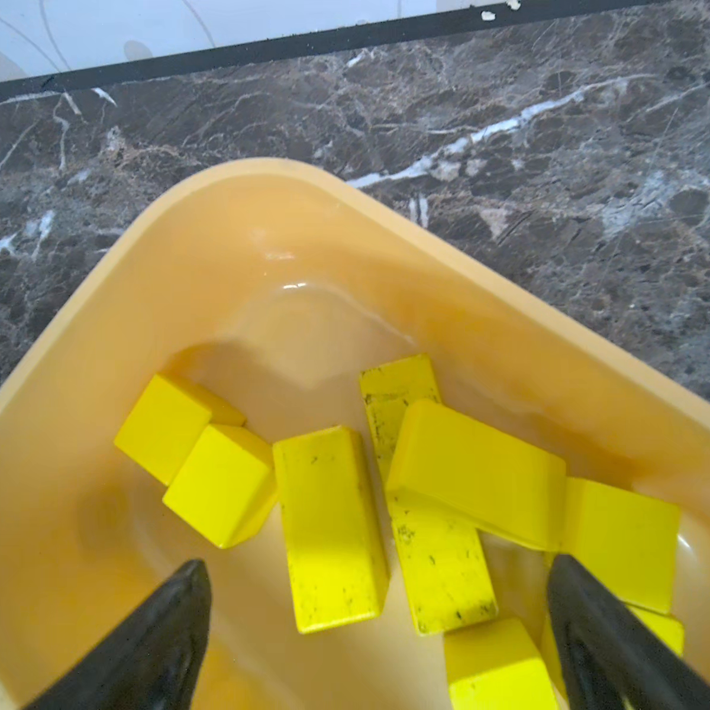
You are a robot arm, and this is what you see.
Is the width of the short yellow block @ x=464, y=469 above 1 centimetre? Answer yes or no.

yes

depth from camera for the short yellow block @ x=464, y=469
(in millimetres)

I'd say 135 millimetres.

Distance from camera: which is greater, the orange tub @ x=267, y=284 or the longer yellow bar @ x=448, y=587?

The orange tub sits farther back.

